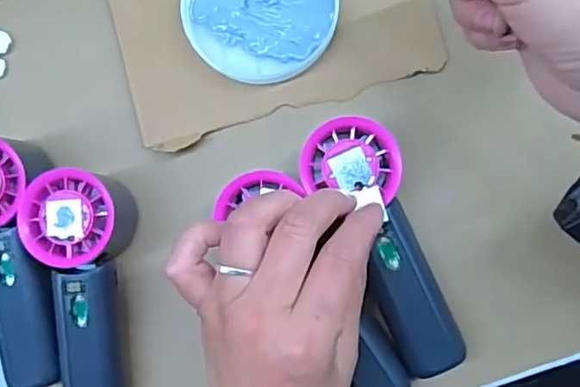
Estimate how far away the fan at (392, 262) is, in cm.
35.5
